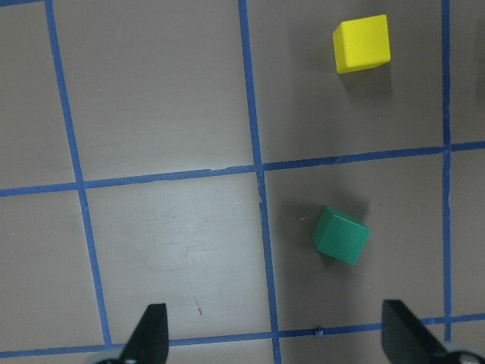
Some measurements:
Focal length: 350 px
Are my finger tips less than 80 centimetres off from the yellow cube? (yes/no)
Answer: Yes
